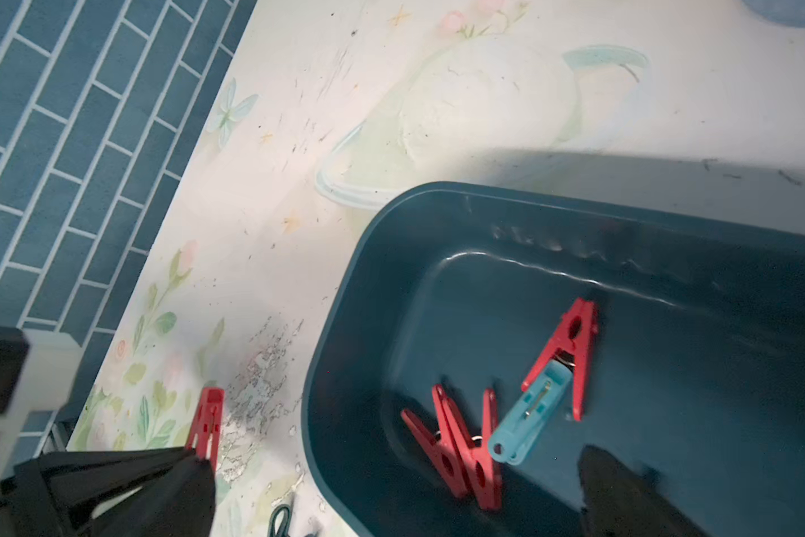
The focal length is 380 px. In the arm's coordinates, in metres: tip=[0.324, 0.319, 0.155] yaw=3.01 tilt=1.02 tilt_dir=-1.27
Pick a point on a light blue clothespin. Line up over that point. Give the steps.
Light blue clothespin: pixel (517, 433)
Where the gripper would land: (536, 453)
Error right in the picture ≈ -0.003 m
Error up in the picture ≈ 0.010 m
Picture right, in the arm's axes = (cos(yaw), sin(yaw)) = (cos(3.01), sin(3.01)) = (-0.991, 0.131)
Picture up, in the arm's axes = (-sin(yaw), cos(yaw)) = (-0.131, -0.991)
Move = error right * picture right + error up * picture up = -0.003 * (-0.991, 0.131) + 0.010 * (-0.131, -0.991) = (0.002, -0.010) m
Goal = tip + move = (0.324, 0.319) + (0.002, -0.010) = (0.326, 0.309) m
Distance to move = sqrt(0.002^2 + (-0.010)^2) = 0.010 m
Lined up before moving (within 0.02 m)? 0.010 < 0.02, so yes
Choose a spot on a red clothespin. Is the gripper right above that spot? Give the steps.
Red clothespin: pixel (566, 348)
Where the gripper would land: (536, 453)
Error right in the picture ≈ 0.025 m
Error up in the picture ≈ 0.047 m
Picture right, in the arm's axes = (cos(yaw), sin(yaw)) = (cos(3.01), sin(3.01)) = (-0.991, 0.131)
Picture up, in the arm's axes = (-sin(yaw), cos(yaw)) = (-0.131, -0.991)
Move = error right * picture right + error up * picture up = 0.025 * (-0.991, 0.131) + 0.047 * (-0.131, -0.991) = (-0.031, -0.043) m
Goal = tip + move = (0.324, 0.319) + (-0.031, -0.043) = (0.293, 0.276) m
Distance to move = sqrt((-0.031)^2 + (-0.043)^2) = 0.053 m
Lined up (within 0.02 m)? 0.053 >= 0.02, so no
